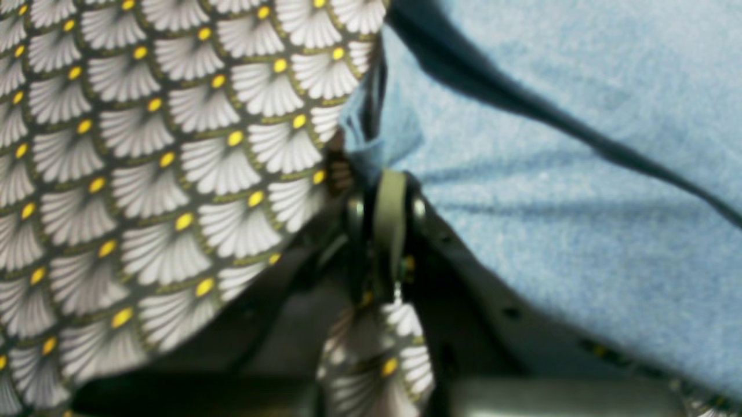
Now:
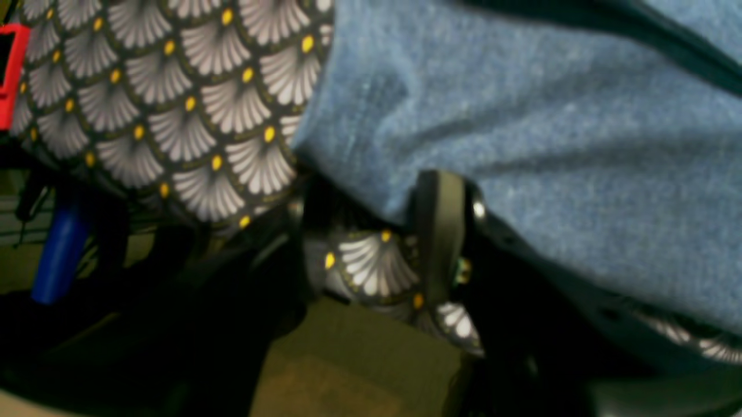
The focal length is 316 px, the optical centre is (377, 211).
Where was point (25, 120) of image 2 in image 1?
out of view
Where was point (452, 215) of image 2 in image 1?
moved
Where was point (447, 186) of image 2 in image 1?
moved
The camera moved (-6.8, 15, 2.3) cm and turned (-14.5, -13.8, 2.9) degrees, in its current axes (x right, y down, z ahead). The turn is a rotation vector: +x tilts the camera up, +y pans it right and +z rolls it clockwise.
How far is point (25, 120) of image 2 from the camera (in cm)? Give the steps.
Match in image 1: out of view, so can't triangulate
Depth ~ 15.1 cm
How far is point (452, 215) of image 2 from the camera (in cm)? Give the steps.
Match in image 1: it moved, so can't triangulate
Depth ~ 9.0 cm
